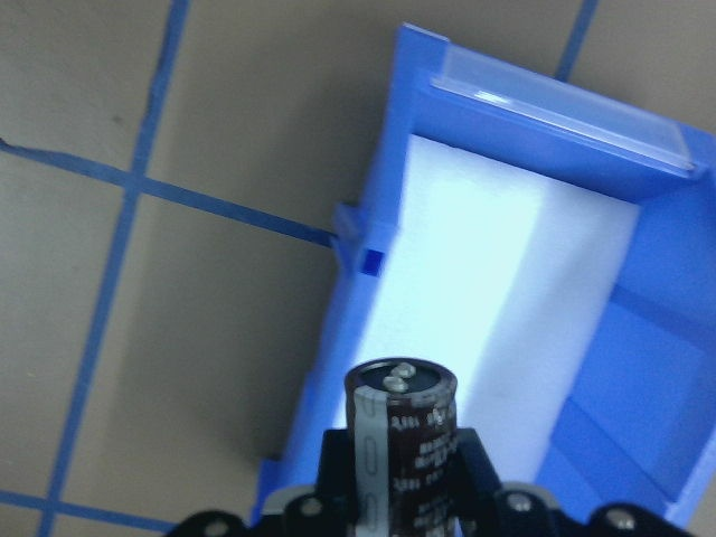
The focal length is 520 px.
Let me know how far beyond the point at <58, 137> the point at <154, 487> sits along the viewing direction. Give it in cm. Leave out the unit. 6.4
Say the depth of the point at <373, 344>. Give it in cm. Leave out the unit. 35.4
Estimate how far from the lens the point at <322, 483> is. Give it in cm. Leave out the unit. 12.3
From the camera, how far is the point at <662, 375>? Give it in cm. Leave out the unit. 31.2
